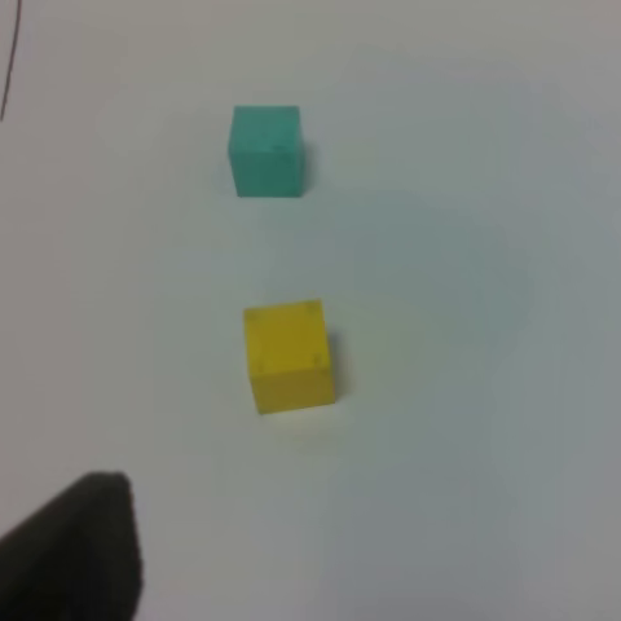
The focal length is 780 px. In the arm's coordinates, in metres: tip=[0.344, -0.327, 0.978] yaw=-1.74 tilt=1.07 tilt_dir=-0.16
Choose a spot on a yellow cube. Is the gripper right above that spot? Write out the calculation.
Yellow cube: at (289, 356)
Where the gripper would land: below the picture
Offset right in the picture ≈ -0.051 m
Offset up in the picture ≈ 0.171 m
Picture right, in the arm's axes = (cos(yaw), sin(yaw)) = (cos(-1.74), sin(-1.74)) = (-0.168, -0.986)
Picture up, in the arm's axes = (-sin(yaw), cos(yaw)) = (0.986, -0.168)
Move = offset right · picture right + offset up · picture up = -0.051 · (-0.168, -0.986) + 0.171 · (0.986, -0.168) = (0.177, 0.022) m
Target = tip + move = (0.344, -0.327) + (0.177, 0.022) = (0.521, -0.305) m
Length of the move = √(0.177² + 0.022²) = 0.178 m
Lined up (within 0.02 m)? 0.178 ≥ 0.02, so no
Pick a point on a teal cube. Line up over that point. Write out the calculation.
Teal cube: at (267, 152)
Where the gripper would land: below the picture
Offset right in the picture ≈ -0.071 m
Offset up in the picture ≈ 0.315 m
Picture right, in the arm's axes = (cos(yaw), sin(yaw)) = (cos(-1.74), sin(-1.74)) = (-0.168, -0.986)
Picture up, in the arm's axes = (-sin(yaw), cos(yaw)) = (0.986, -0.168)
Move = offset right · picture right + offset up · picture up = -0.071 · (-0.168, -0.986) + 0.315 · (0.986, -0.168) = (0.323, 0.017) m
Target = tip + move = (0.344, -0.327) + (0.323, 0.017) = (0.667, -0.310) m
Length of the move = √(0.323² + 0.017²) = 0.323 m
Lined up before moving (within 0.02 m)? 0.323 ≥ 0.02, so no
